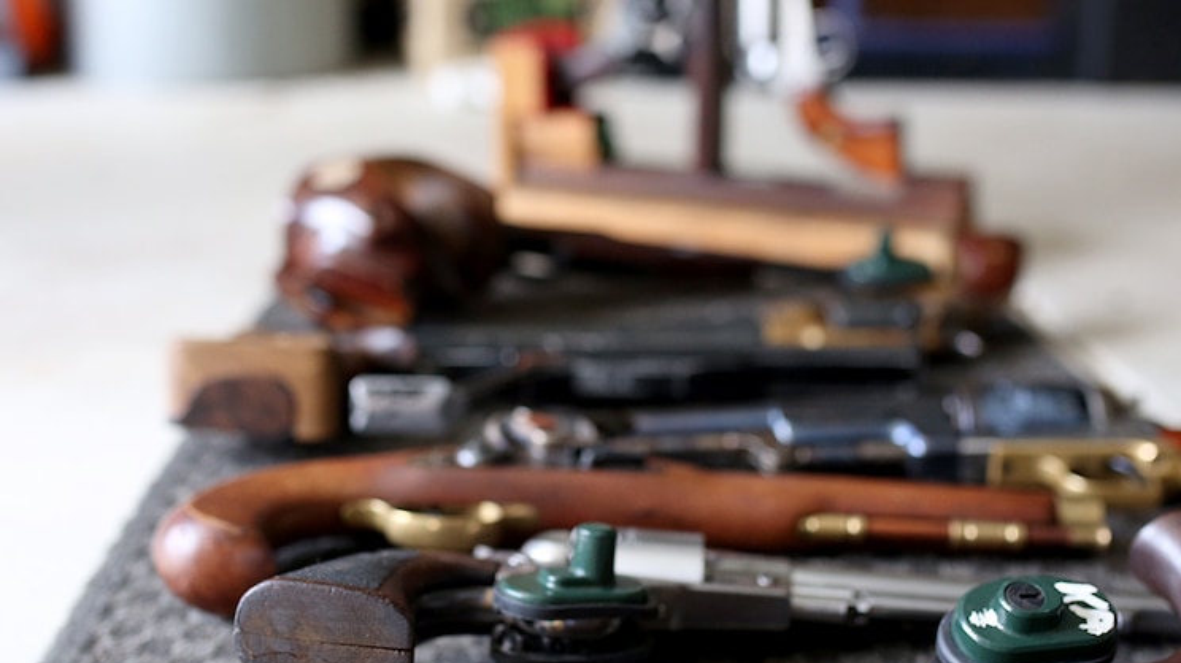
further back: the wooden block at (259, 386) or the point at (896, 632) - The wooden block at (259, 386)
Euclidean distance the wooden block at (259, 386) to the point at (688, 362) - 22.5 centimetres
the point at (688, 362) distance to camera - 115.7 centimetres
